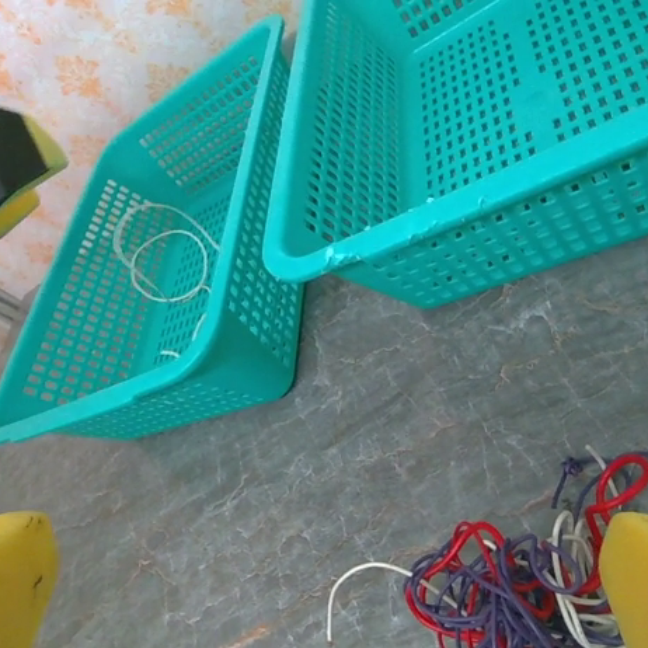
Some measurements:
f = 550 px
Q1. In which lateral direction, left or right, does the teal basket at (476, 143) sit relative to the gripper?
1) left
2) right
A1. 2

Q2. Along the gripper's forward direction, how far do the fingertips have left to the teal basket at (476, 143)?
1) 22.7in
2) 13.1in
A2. 2

